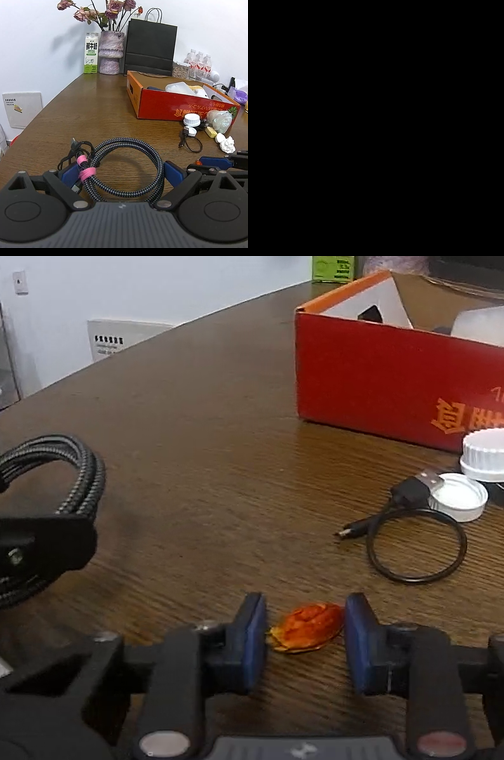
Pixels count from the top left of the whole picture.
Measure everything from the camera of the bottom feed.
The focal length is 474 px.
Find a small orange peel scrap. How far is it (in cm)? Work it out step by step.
Pixel: (308, 624)
Opposite edges: (301, 606), (312, 650)
Apparent size = sqrt((312 - 301)^2 + (650 - 606)^2) = 45 px
True size: about 1.6 cm
Depth = focal length * true size / apparent size = 474 * 1.6 / 45 = 16.9 cm
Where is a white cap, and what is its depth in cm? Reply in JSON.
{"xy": [497, 452], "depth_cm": 22.6}
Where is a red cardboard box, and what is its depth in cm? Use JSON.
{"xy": [431, 391], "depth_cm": 25.9}
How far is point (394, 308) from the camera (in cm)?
42.9
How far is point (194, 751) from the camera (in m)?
0.055
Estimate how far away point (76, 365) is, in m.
1.373
